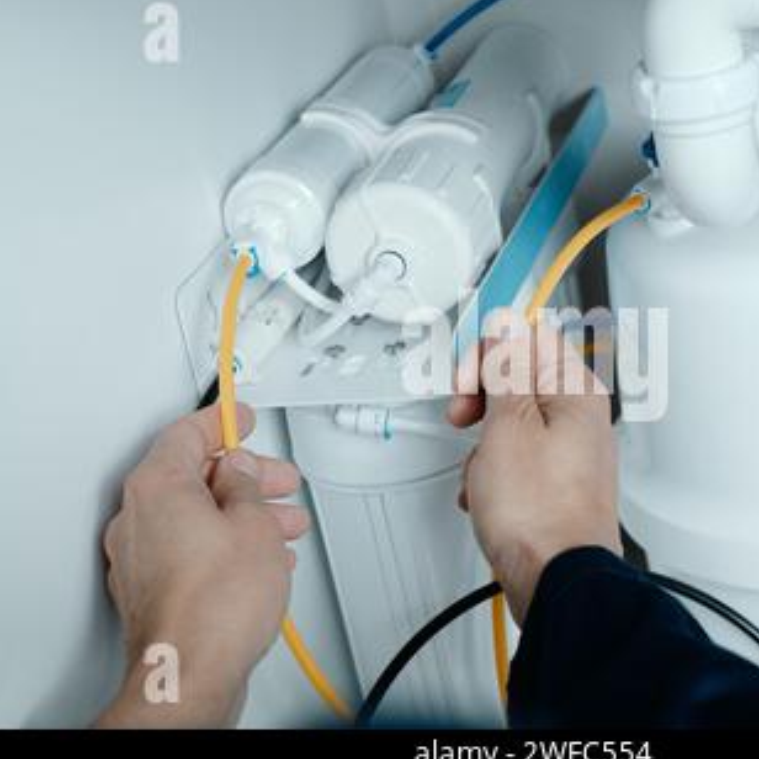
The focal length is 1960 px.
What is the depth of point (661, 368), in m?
1.060
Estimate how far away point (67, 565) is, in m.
0.962
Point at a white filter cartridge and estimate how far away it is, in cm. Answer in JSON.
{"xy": [324, 158], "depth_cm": 113.8}
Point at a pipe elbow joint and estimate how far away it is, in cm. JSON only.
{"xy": [713, 139], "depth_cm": 99.5}
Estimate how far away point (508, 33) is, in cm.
131.7
